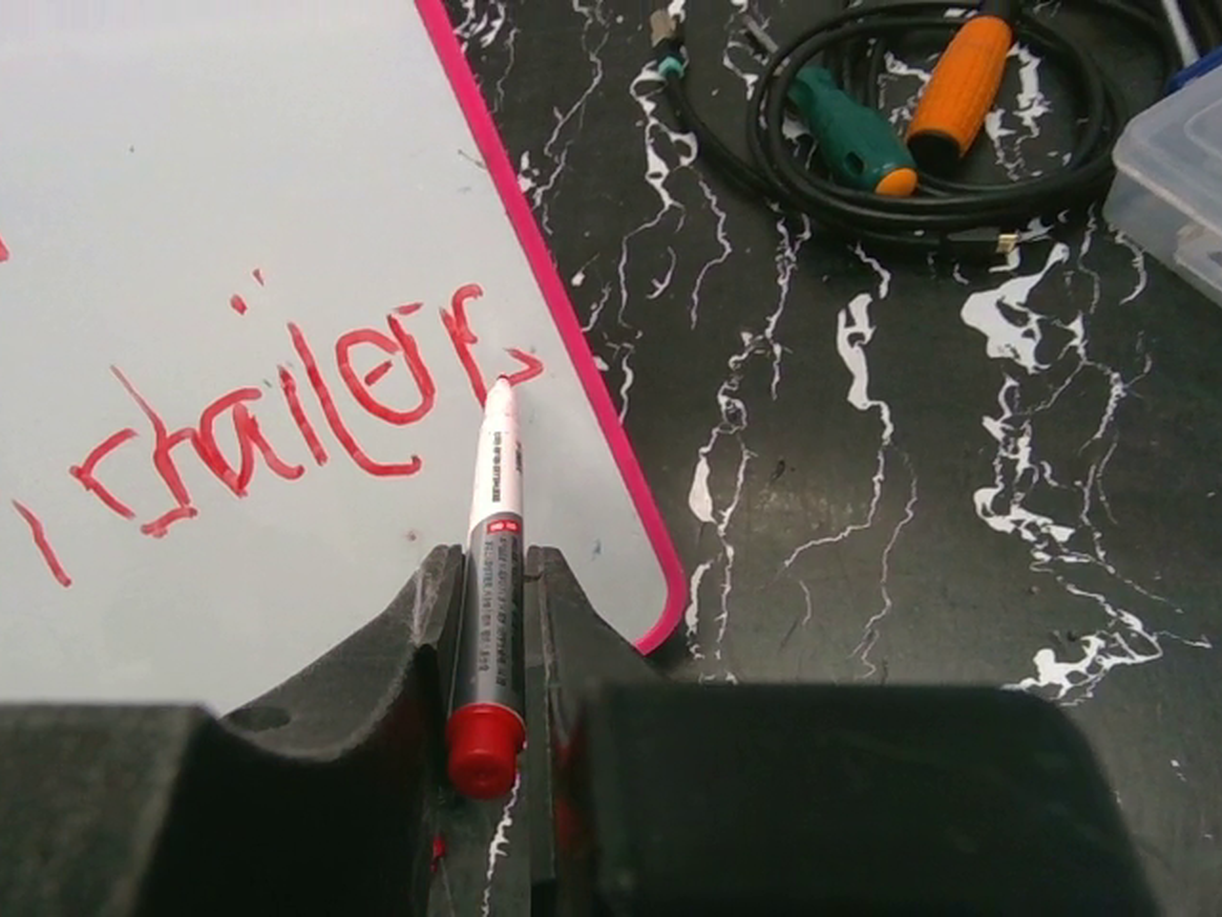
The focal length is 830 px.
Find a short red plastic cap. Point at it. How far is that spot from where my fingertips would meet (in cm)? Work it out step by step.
Where the fingertips would meet: at (493, 565), depth ≈ 14.9 cm
Short red plastic cap: at (484, 726), depth ≈ 10.3 cm
Ahead = object depth - fingertip depth = 10.3 - 14.9 = -4.6 cm
Right of the fingertips ≈ 0.1 cm
Down from the fingertips ≈ 1.5 cm
Total distance = sqrt(ahead^2 + right^2 + down^2) = sqrt((-4.6)^2 + 0.1^2 + 1.5^2) = 4.8 cm
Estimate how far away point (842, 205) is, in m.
0.32
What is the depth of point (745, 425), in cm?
32.1
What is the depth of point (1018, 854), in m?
0.03
